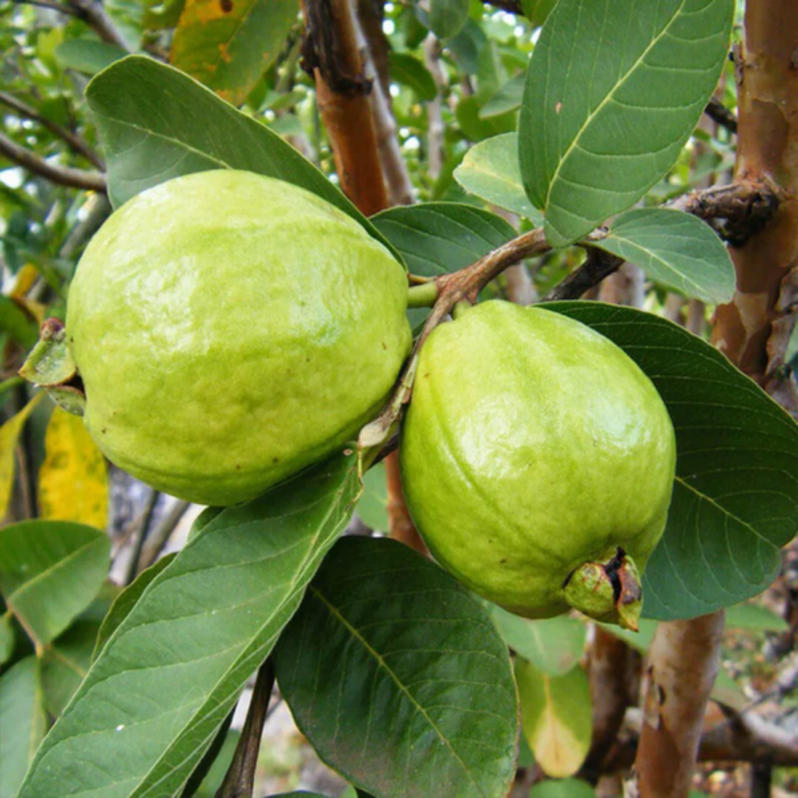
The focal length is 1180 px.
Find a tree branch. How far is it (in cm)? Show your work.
Pixel: (677, 702)
Edges: (656, 797), (694, 619)
Size in the image = sqrt((694 - 656)**2 + (797 - 619)**2) = 182 px
True size ~ 6.3 cm
Depth = focal length * true size / size in the image = 1180 * 6.3 / 182 = 40.8 cm
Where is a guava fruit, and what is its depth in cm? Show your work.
Pixel: (232, 333)
Edges: (85, 399), (397, 261)
Size in the image = sqrt((397 - 85)**2 + (399 - 261)**2) = 341 px
True size ~ 7.3 cm
Depth = focal length * true size / size in the image = 1180 * 7.3 / 341 = 25.3 cm
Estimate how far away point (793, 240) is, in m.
0.33
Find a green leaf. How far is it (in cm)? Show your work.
Pixel: (188, 136)
Edges: (87, 99), (382, 240)
Size in the image = sqrt((382 - 87)**2 + (240 - 99)**2) = 327 px
True size ~ 8.0 cm
Depth = focal length * true size / size in the image = 1180 * 8.0 / 327 = 28.9 cm
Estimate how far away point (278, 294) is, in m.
0.25
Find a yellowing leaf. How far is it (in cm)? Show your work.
Pixel: (72, 474)
Edges: (59, 407), (81, 523)
Size in the image = sqrt((81 - 59)**2 + (523 - 407)**2) = 118 px
True size ~ 4.9 cm
Depth = focal length * true size / size in the image = 1180 * 4.9 / 118 = 49.0 cm
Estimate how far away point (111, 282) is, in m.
0.25
